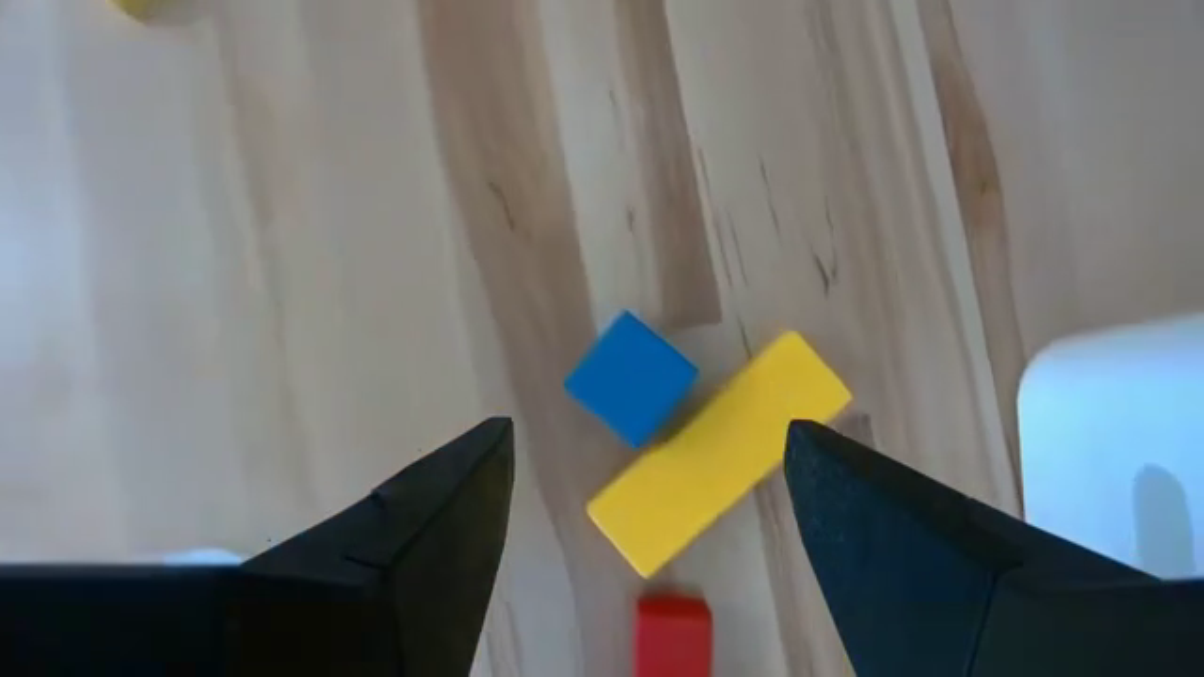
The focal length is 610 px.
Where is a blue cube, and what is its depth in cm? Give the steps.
Pixel: (631, 378)
Edges: (591, 344), (673, 415)
Span in the image = √((673 − 591)² + (415 − 344)²) = 108 px
Actual span ≈ 3.3 cm
Depth = focal length × actual span / span in the image = 610 × 3.3 / 108 = 18.6 cm
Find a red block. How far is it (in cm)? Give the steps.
Pixel: (672, 630)
Edges: (633, 632), (712, 632)
Span in the image = 712 − 633 = 79 px
Actual span ≈ 2.6 cm
Depth = focal length × actual span / span in the image = 610 × 2.6 / 79 = 20.1 cm
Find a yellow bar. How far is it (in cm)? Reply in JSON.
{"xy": [717, 452], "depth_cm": 19.7}
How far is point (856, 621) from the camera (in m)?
0.09
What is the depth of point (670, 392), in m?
0.18
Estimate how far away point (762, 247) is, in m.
0.21
